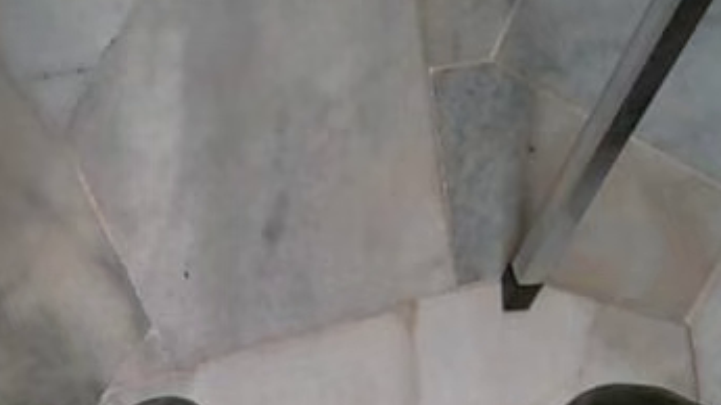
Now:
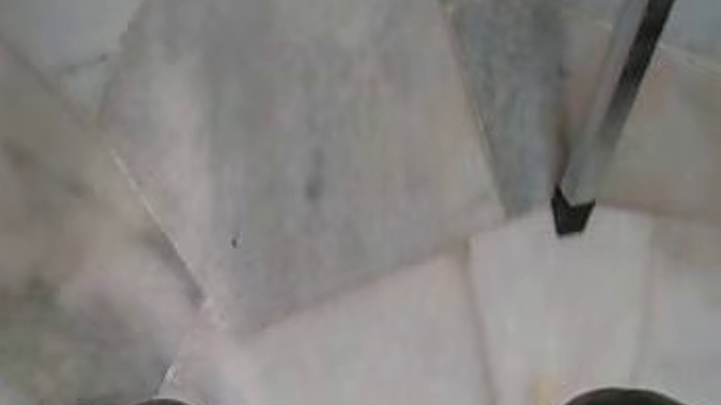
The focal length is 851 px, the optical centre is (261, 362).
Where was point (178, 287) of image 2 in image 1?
[125, 311]
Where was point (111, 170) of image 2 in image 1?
[73, 184]
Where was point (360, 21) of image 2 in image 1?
[342, 71]
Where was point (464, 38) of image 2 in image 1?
[442, 103]
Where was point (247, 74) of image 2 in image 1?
[222, 107]
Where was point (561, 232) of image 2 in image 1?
[507, 307]
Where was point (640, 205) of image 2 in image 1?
[586, 291]
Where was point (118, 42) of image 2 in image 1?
[96, 56]
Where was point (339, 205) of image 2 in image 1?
[295, 251]
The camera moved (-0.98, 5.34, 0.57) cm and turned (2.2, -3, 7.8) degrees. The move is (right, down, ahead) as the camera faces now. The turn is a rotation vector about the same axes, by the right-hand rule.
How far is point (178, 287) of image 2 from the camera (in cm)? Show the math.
In image 1: (125, 311)
Lens distortion: small
Without the rotation = (125, 311) rotated by (-2.2, 3, -7.8) degrees = (167, 360)
Shift in y = 360 - 287 = 73 px
Pixels from centre = 360 - 362 = -2 px
Depth = (focal length · move down - pixels from centre · move ahead) / shift = (851 · 5.34 - (-2) · 0.57) / 73 = (4544.34 - (-1.14)) / 73 = 4545.48 / 73 = 62.3 cm
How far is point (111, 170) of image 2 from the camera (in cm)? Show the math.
In image 1: (73, 184)
Lens distortion: small
Without the rotation = (73, 184) rotated by (-2.2, 3, -7.8) degrees = (100, 243)
Shift in y = 243 - 170 = 73 px
Pixels from centre = 243 - 362 = -119 px
Depth = (focal length · move down - pixels from centre · move ahead) / shift = (851 · 5.34 - (-119) · 0.57) / 73 = (4544.34 - (-67.83)) / 73 = 4612.17 / 73 = 63.2 cm
